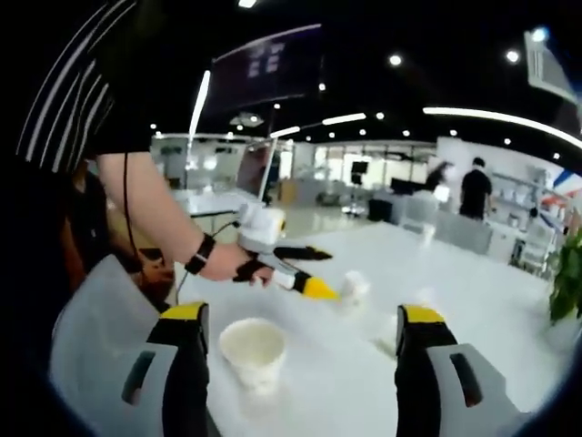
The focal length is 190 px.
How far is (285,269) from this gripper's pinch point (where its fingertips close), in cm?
15.5

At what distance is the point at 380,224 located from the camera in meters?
1.188

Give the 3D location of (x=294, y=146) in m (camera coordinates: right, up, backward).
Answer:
(-0.209, 2.253, -5.467)

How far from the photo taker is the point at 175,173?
4.662m

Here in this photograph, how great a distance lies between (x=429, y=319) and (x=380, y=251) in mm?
693

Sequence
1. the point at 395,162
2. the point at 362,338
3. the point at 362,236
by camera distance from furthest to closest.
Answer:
the point at 395,162
the point at 362,236
the point at 362,338

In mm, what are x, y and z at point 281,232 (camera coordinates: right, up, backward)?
(-33, -19, -325)

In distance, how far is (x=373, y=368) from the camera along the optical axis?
0.223 m

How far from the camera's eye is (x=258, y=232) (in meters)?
0.292

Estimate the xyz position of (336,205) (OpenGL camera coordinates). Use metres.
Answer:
(1.048, 0.476, -5.594)

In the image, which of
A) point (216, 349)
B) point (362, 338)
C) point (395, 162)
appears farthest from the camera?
point (395, 162)

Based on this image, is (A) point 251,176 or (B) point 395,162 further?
(B) point 395,162

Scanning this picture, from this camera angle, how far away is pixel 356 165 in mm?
4616

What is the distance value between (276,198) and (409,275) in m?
5.269

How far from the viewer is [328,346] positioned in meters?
0.277

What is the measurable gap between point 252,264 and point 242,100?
657mm

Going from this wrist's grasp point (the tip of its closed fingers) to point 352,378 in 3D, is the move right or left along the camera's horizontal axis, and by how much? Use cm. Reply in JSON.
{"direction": "right", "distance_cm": 6.4}

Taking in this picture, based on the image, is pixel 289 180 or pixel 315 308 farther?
pixel 289 180

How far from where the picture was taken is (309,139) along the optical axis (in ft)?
18.526

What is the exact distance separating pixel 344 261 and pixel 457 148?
5010mm

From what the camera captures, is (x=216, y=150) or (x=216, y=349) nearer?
(x=216, y=349)

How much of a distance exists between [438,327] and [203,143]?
609.7cm

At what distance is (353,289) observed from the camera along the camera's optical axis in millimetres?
343

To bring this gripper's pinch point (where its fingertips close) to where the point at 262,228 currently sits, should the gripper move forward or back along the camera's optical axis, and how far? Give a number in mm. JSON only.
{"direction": "forward", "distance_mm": 165}

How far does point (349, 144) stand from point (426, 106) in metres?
3.128

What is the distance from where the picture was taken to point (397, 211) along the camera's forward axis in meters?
3.728

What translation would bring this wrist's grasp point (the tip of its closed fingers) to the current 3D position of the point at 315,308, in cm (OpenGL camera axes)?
(1.8, -12.9, -25.5)
